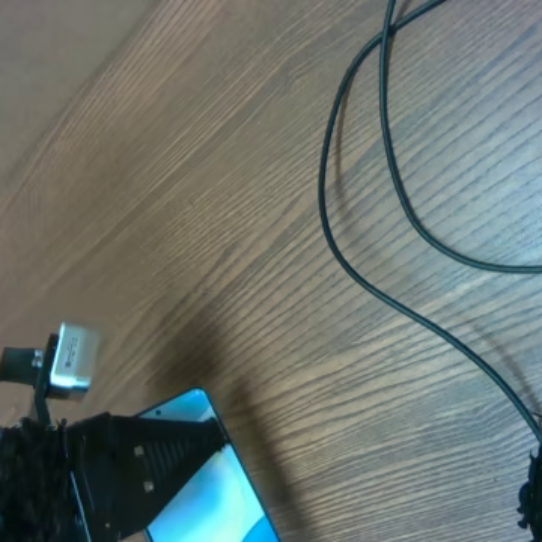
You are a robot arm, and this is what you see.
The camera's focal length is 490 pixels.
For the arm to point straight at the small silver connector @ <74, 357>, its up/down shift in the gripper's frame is 0.099 metres down.
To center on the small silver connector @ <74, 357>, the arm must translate left.
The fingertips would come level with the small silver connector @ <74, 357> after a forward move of 0.171 metres.
